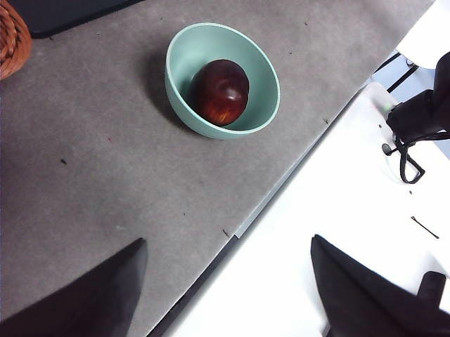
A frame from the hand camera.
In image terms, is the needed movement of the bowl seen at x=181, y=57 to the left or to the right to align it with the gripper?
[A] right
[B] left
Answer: A
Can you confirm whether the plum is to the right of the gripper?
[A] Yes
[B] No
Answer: B
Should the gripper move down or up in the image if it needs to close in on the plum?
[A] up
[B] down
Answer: A
